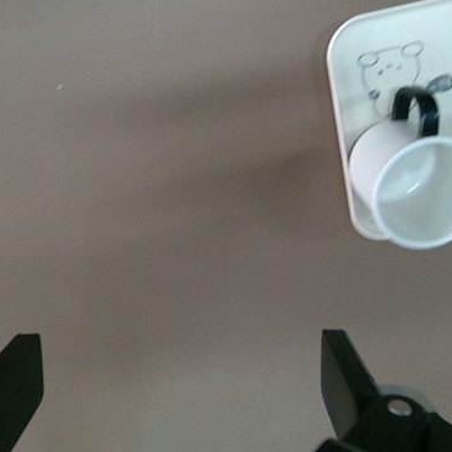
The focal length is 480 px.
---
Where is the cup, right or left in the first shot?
right

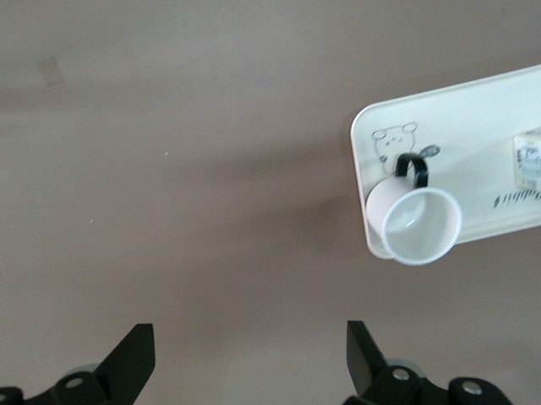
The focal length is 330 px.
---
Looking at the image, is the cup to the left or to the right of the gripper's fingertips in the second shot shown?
right

